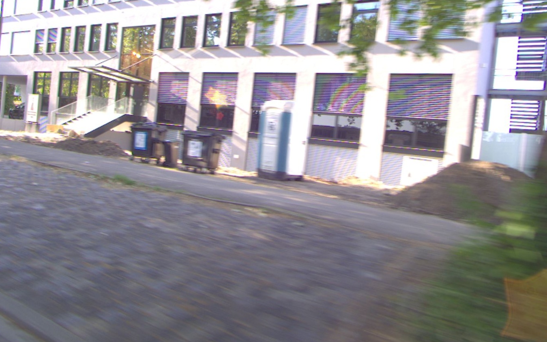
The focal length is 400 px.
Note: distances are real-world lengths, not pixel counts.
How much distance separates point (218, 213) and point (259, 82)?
14792 mm

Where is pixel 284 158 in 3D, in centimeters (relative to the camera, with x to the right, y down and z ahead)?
(32, -34, 1157)

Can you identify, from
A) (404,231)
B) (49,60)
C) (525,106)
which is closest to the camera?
(404,231)

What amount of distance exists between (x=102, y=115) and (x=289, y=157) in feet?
55.0

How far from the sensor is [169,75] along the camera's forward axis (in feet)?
79.6

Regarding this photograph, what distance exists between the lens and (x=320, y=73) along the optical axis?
1897cm

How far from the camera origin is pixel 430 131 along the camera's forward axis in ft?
54.4

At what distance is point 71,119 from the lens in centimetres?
2429

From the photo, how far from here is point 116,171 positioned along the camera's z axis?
410 inches

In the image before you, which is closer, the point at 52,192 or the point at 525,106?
the point at 52,192

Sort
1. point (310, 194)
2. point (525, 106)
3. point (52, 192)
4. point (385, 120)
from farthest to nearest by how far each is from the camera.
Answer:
point (525, 106), point (385, 120), point (310, 194), point (52, 192)

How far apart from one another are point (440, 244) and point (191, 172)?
29.3 feet

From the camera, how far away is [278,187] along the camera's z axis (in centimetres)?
1063

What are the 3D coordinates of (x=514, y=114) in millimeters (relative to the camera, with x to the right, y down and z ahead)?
(14995, -3402, 24711)

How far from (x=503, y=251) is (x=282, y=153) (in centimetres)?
839

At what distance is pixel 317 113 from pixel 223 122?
570 cm

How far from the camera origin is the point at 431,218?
26.4 ft

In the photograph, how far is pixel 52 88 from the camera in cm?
3065

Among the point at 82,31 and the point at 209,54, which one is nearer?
the point at 209,54

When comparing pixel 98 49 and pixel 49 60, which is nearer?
pixel 98 49

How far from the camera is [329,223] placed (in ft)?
22.1

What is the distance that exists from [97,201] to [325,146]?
1315 centimetres

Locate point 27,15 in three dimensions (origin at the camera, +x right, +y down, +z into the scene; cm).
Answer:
(-2029, -1232, 3257)
